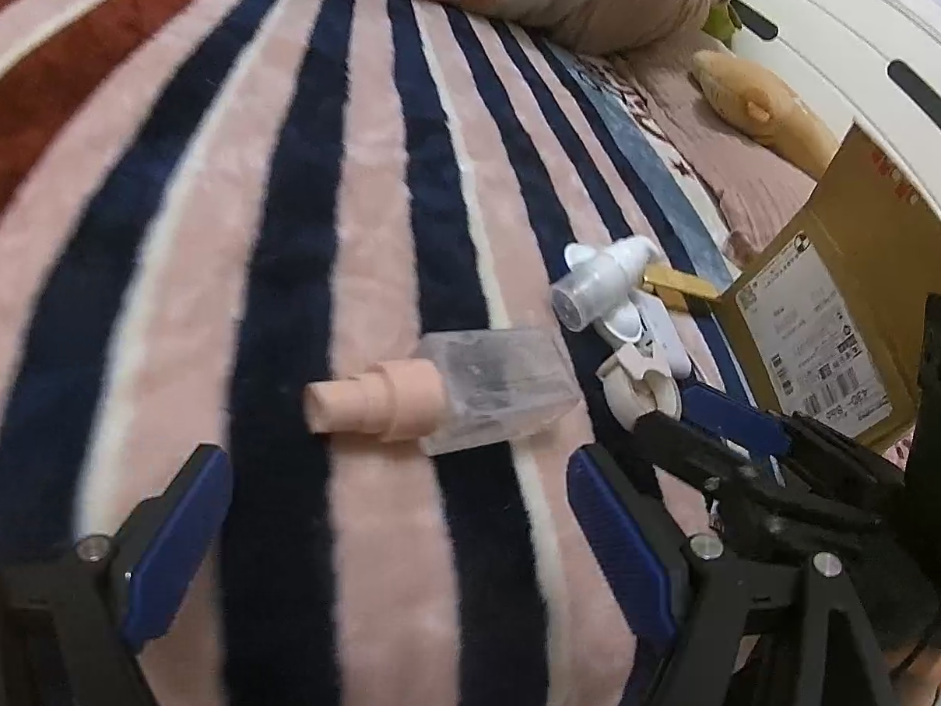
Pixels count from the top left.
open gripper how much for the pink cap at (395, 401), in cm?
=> It's about 2.0 centimeters across.
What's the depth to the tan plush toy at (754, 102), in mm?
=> Its depth is about 399 millimeters.
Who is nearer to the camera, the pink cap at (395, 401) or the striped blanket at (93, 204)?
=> The pink cap is the nearer one.
